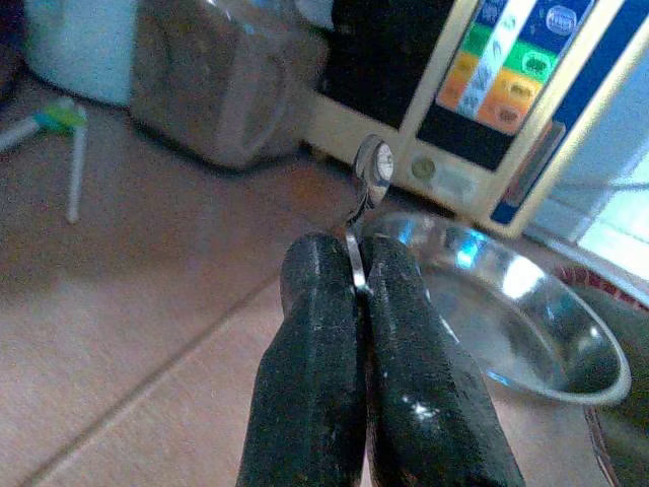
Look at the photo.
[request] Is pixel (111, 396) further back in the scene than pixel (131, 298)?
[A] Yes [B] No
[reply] B
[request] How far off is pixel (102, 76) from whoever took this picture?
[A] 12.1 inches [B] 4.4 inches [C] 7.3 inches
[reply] A
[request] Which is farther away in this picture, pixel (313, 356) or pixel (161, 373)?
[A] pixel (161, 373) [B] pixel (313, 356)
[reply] A
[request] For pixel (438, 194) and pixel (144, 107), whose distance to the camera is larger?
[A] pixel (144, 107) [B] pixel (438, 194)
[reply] B
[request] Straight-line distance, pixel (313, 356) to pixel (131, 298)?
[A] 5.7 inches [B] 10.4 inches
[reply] A
